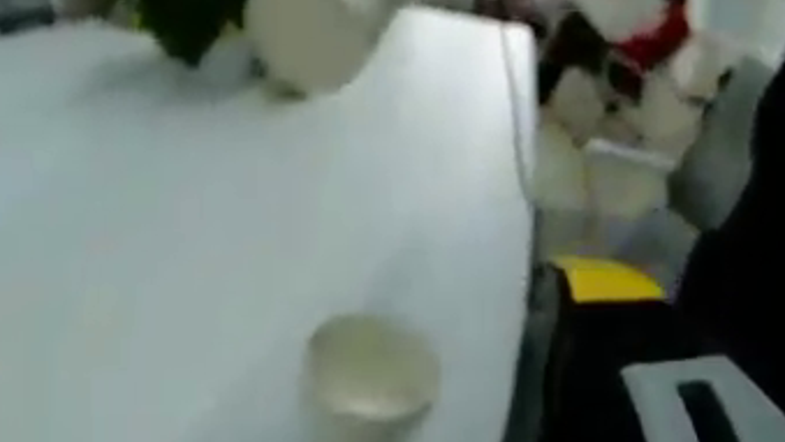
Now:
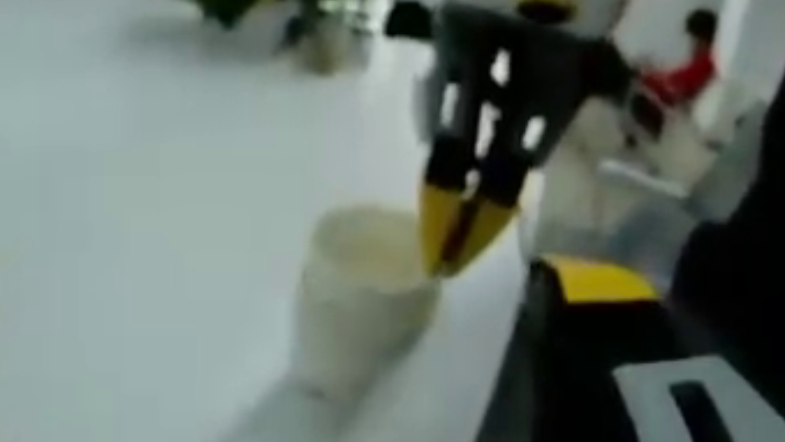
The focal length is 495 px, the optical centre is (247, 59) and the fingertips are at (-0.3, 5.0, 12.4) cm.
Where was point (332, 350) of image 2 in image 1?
[342, 427]
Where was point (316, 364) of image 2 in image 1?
out of view
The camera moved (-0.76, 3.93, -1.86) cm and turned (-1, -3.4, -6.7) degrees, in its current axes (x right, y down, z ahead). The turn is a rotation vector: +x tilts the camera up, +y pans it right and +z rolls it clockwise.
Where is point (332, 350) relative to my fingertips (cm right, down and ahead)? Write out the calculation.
Match in image 1: (342, 427)
Lens distortion: too large to triangulate
Depth by eye ≈ 21.6 cm
Right of the camera ≈ 4.3 cm
Down from the camera ≈ 14.7 cm
Offset = (right, down, depth) - fingertips = (4.3, 14.7, 21.6) - (-0.3, 5.0, 12.4) = (4.6, 9.7, 9.2) cm
Between the fingers? no
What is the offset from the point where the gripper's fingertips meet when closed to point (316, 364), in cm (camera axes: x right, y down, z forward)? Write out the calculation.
Match in image 1: out of view, so can't triangulate
Depth by eye ≈ 23.0 cm
Right of the camera ≈ 3.7 cm
Down from the camera ≈ 16.6 cm
Offset = (right, down, depth) - fingertips = (3.7, 16.6, 23.0) - (-0.3, 5.0, 12.4) = (4.0, 11.6, 10.6) cm
Between the fingers? no
